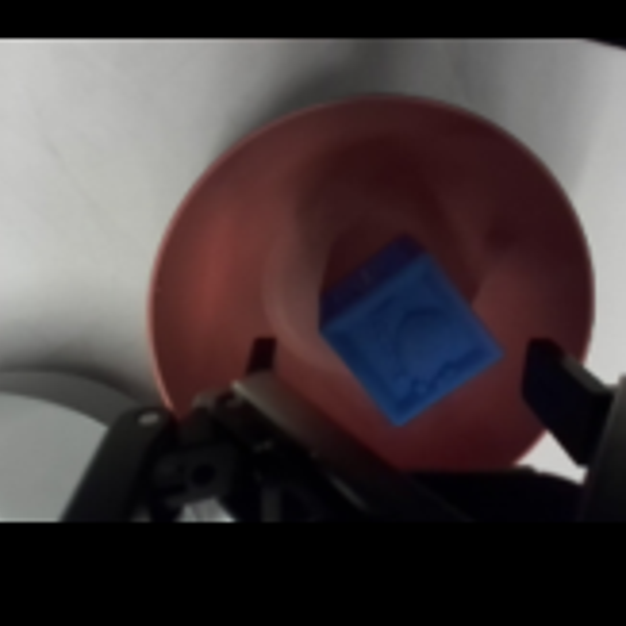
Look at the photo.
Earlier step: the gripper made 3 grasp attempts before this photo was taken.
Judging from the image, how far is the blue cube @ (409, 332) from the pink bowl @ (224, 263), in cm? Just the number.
9.0
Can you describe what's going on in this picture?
A black gripper is reaching over a reddish bowl that has a blue block in or above it. The bowl sits on a pale surface, and part of a light grey rounded object shows at the lower left.
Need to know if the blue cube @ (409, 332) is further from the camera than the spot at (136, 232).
No.
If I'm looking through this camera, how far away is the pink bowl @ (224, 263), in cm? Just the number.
21.4
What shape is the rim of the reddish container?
Its rim is round.
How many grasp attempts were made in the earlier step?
3 attempts
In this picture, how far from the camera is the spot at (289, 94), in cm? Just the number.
21.1
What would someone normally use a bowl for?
A bowl is normally used to hold food or small items.
